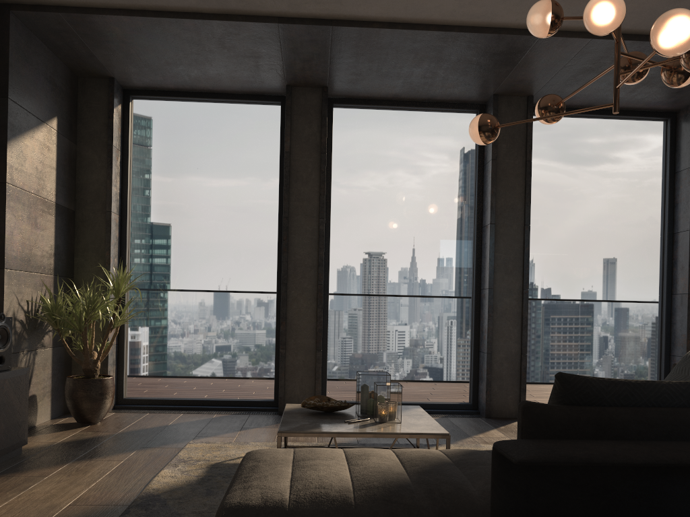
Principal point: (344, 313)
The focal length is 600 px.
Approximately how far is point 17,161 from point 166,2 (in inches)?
61.5

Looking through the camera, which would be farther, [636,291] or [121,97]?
[636,291]

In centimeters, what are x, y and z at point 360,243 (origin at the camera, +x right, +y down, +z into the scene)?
(15, -67, 575)

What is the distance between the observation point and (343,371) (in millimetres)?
5749

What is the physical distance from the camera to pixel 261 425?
16.2ft

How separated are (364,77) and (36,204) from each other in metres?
2.89

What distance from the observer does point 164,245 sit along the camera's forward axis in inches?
223

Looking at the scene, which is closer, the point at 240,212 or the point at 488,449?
the point at 488,449

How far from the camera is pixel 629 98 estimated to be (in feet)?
18.2

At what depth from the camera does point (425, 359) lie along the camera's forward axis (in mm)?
5789

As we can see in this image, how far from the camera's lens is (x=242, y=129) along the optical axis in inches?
224

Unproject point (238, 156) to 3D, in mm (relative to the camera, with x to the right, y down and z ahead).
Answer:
(-1014, -1496, 5685)

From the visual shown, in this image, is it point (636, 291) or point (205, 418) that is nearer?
point (205, 418)

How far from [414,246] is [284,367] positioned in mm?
1720

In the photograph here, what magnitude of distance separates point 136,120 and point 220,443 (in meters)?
3.31

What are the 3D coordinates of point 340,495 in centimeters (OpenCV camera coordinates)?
(-1, 60, 197)

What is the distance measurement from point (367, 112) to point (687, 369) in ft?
12.3

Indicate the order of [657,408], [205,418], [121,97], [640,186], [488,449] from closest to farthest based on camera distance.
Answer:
[657,408]
[488,449]
[205,418]
[121,97]
[640,186]

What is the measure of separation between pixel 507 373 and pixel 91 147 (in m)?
4.32

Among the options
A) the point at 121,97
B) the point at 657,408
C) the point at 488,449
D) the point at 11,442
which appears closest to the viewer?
the point at 657,408

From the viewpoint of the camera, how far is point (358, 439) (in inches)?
176

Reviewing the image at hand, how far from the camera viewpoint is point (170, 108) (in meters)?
5.65

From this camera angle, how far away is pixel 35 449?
3.94m
